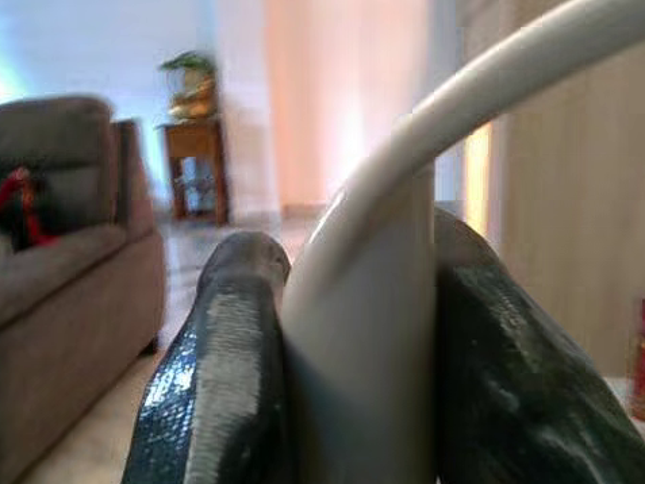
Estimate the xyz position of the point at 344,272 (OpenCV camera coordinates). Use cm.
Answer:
(0.2, 0.4, 6.4)

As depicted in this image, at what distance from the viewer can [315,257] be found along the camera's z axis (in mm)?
65

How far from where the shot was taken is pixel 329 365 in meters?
0.07

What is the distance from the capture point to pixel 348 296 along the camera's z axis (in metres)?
0.07

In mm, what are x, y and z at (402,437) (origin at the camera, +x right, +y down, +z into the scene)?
(10, 25, 69)

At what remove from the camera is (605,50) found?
97 mm

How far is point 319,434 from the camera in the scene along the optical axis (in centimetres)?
7.1

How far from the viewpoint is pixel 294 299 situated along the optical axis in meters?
0.07

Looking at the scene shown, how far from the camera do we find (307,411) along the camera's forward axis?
0.07m

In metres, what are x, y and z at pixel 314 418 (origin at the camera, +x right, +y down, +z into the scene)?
(-0.001, 0.023, 0.070)

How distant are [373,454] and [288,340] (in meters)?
0.02

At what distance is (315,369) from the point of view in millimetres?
69

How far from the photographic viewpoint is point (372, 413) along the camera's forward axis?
68 millimetres
